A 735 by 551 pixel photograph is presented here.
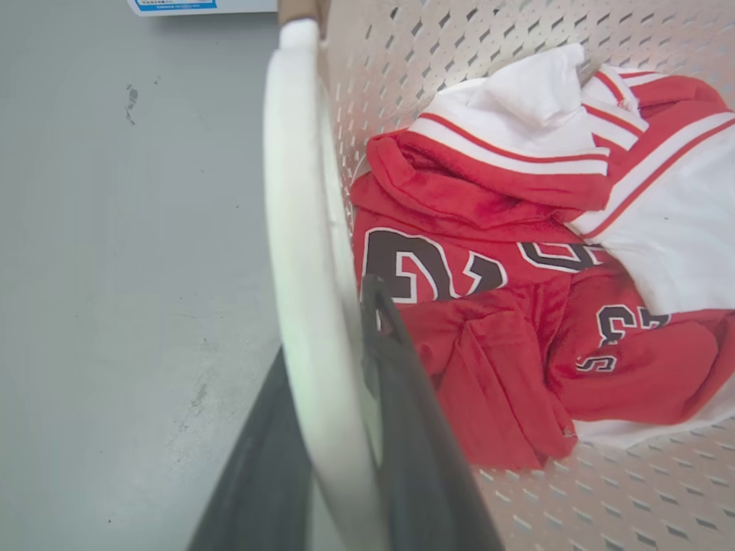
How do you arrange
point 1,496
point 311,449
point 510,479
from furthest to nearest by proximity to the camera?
point 1,496 → point 510,479 → point 311,449

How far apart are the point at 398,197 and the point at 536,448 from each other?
14.4cm

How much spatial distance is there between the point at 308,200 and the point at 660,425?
230 millimetres

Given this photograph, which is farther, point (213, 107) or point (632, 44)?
point (213, 107)

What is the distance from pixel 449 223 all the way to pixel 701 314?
0.144 metres

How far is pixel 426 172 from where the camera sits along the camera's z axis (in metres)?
0.204

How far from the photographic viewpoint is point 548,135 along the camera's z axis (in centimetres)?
20.2

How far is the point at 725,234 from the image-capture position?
0.660 ft

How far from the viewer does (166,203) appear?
23.6 cm

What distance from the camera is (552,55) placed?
19.5 cm

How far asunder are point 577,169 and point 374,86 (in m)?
0.114

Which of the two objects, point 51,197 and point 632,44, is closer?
point 632,44

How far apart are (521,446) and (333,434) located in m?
0.153

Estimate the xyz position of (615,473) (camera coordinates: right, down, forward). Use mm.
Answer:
(118, 94, 178)

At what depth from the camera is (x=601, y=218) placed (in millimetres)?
201

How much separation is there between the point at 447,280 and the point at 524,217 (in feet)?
0.183

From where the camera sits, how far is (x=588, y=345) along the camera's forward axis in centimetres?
19.9

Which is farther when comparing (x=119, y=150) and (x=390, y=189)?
(x=119, y=150)

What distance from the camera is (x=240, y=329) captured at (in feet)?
0.773

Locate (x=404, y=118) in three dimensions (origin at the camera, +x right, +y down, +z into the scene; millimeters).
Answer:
(21, -90, 212)

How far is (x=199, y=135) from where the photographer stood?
23.9 cm

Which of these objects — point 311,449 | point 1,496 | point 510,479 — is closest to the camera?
point 311,449

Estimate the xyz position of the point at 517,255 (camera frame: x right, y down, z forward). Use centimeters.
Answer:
(8.6, -1.2, 21.5)
